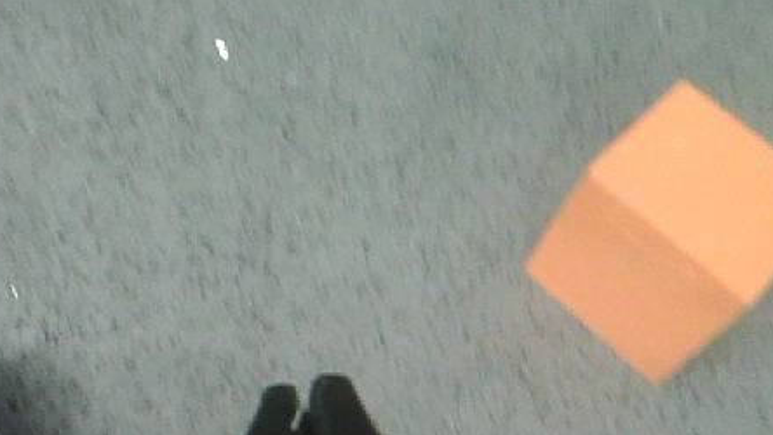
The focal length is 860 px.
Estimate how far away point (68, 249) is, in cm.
29.7
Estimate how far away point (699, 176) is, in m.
0.28
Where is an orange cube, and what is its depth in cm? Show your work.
Position in the image: (679, 225)
Edges: (595, 331), (754, 132)
Size in the image = √((754 − 595)² + (331 − 132)²) = 255 px
Actual size ≈ 8.5 cm
Depth = focal length × actual size ÷ size in the image = 860 × 8.5 ÷ 255 = 28.7 cm
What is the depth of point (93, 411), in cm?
26.9
